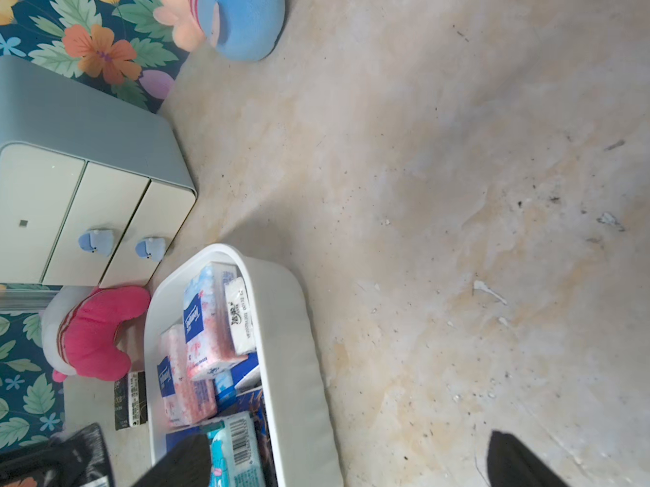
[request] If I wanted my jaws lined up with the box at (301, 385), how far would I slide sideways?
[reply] 0.025 meters left.
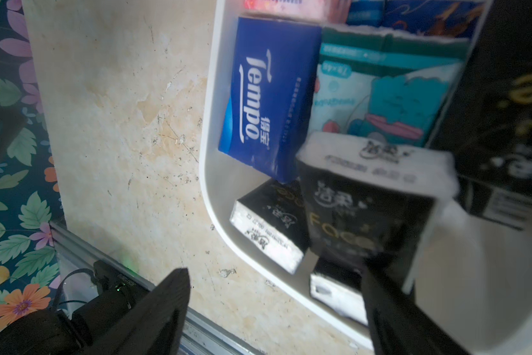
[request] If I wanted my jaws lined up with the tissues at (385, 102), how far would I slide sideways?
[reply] 0.043 meters right.
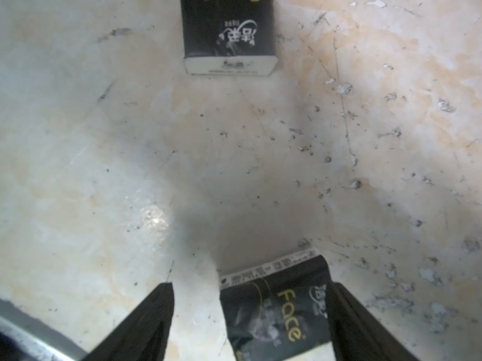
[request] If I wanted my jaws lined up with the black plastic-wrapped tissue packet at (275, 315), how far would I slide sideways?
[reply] 0.017 meters right.
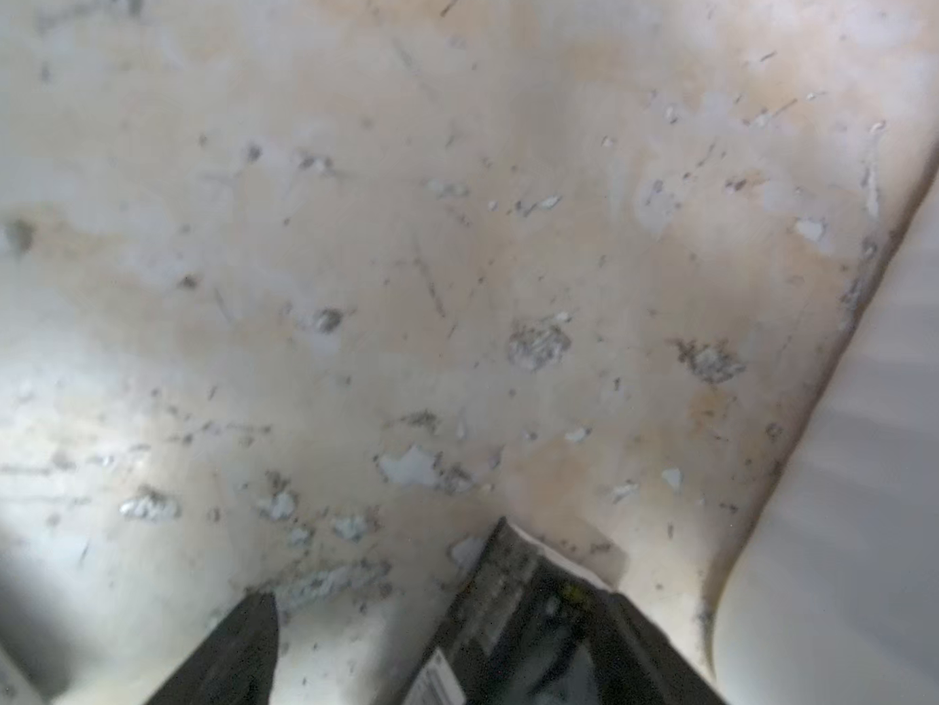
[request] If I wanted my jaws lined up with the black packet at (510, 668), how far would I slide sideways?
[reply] 0.018 meters right.
